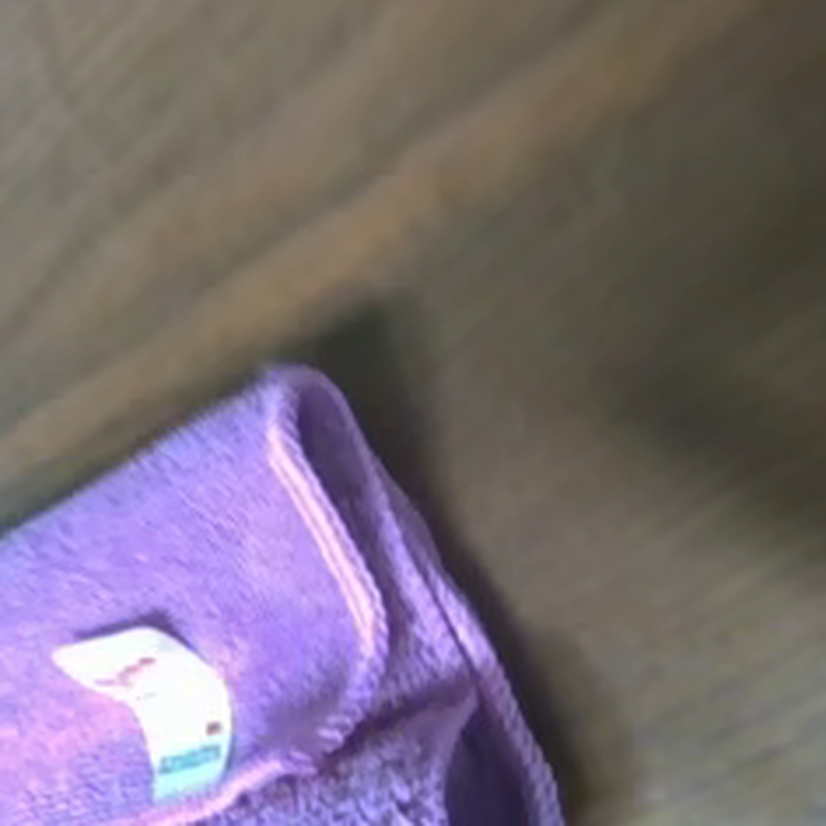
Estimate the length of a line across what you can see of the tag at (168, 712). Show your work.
Real size ≈ 3.0 cm
Edges: (112, 635), (217, 779)
Apparent size = √((217 - 112)² + (779 - 635)²) = 178 px
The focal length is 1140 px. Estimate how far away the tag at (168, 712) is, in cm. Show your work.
Distance from the camera = focal length · real size / apparent size = 1140 · 3.0 / 178 = 19.2 cm
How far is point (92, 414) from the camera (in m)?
0.233
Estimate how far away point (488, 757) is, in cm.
16.8
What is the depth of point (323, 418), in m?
0.175
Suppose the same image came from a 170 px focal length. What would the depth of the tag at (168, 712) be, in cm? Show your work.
Distance from the camera = focal length · real size / apparent size = 170 · 3.0 / 178 = 2.9 cm
